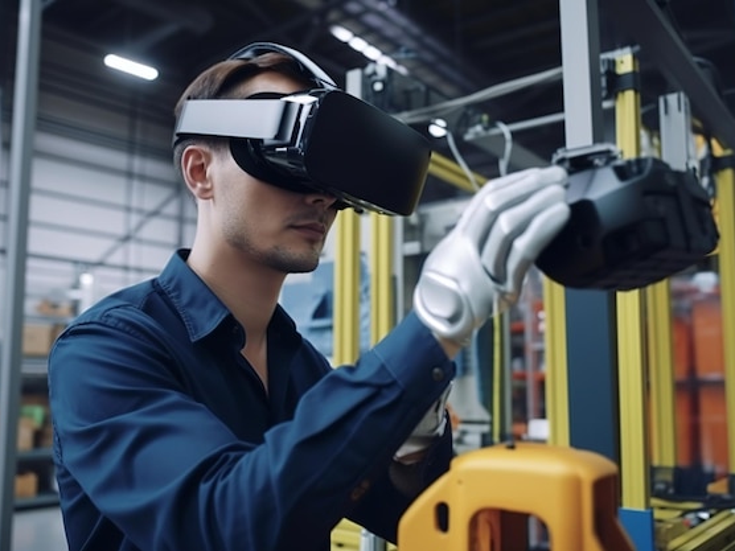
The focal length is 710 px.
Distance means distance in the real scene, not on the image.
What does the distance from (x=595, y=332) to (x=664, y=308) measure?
62.2 inches

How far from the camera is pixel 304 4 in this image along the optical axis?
6.50 metres

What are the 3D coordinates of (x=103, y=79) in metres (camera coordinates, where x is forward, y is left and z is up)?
(8.58, 3.15, 2.34)

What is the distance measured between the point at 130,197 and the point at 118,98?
3.99 feet

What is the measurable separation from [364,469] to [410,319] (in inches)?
5.7

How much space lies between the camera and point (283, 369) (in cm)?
117

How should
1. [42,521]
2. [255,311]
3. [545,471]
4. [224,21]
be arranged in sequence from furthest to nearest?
[224,21], [42,521], [255,311], [545,471]

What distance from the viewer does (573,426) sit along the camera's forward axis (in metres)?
1.06

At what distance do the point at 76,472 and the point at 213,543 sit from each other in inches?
8.8

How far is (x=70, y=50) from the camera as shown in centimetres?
833

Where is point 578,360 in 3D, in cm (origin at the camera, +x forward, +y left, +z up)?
(105, -31, -12)

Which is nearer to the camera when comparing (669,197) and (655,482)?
(669,197)

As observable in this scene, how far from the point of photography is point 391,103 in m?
2.24

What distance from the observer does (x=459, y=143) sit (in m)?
2.69

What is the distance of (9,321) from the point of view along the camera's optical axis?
235cm

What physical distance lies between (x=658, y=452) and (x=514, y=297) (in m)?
2.11

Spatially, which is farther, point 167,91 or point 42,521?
point 167,91

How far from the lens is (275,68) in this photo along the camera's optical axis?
40.8 inches

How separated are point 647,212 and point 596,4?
549 millimetres

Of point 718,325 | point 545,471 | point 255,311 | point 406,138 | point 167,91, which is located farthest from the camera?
point 167,91

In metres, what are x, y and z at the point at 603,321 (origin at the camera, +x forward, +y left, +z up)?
(1.03, -0.34, -0.07)

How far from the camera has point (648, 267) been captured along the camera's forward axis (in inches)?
26.4
